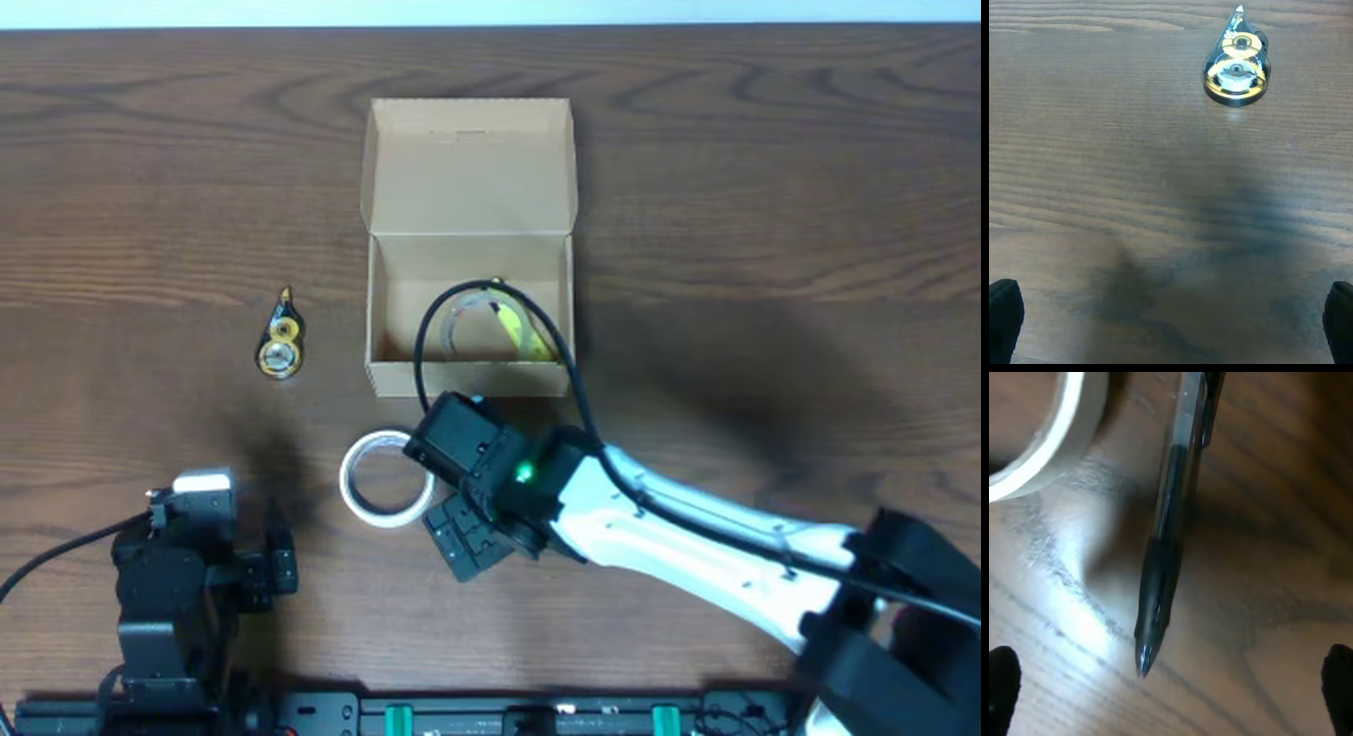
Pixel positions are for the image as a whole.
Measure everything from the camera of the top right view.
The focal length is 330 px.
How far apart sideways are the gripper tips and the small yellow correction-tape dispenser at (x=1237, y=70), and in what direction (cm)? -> 4.6 to the right
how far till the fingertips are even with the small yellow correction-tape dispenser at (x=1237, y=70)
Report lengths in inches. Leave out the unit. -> 6.6
